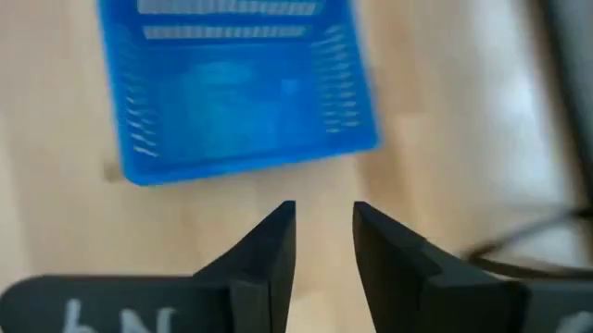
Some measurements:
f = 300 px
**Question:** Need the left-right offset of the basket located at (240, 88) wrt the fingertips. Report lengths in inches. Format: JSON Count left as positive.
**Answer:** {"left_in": 2.1}

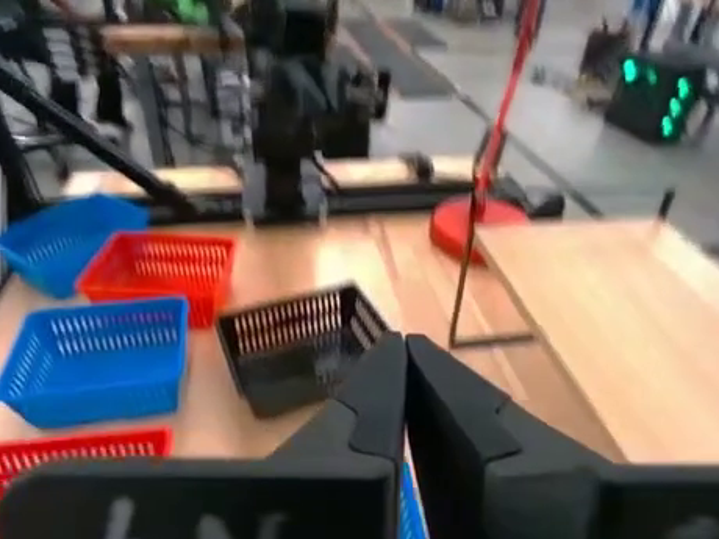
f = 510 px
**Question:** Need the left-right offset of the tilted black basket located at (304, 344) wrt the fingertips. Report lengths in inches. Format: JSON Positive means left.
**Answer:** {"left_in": 2.3}

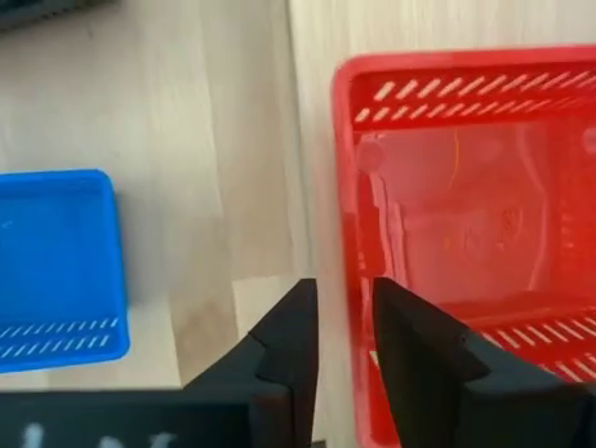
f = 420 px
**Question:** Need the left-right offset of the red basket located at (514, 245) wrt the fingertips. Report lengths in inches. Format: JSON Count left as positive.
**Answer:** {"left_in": -4.4}

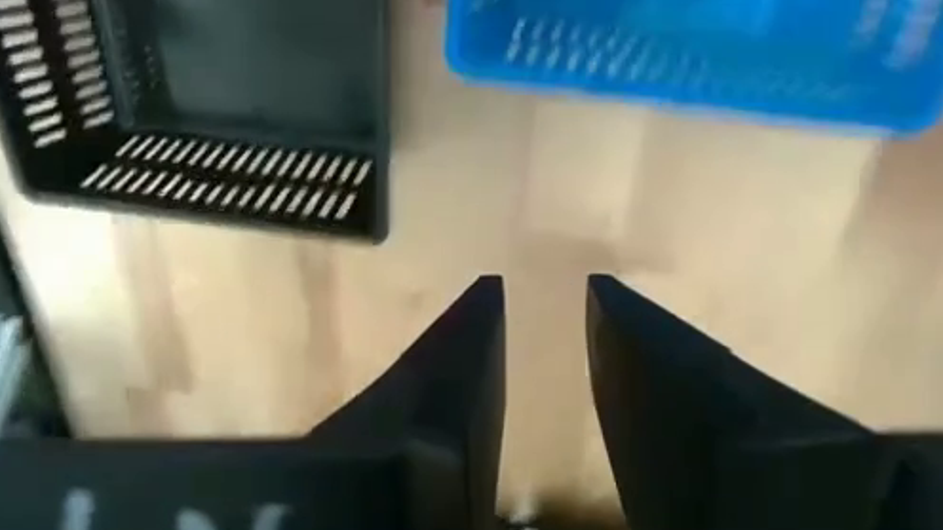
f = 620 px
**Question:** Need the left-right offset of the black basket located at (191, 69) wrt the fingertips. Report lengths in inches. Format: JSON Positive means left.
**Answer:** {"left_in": 5.7}

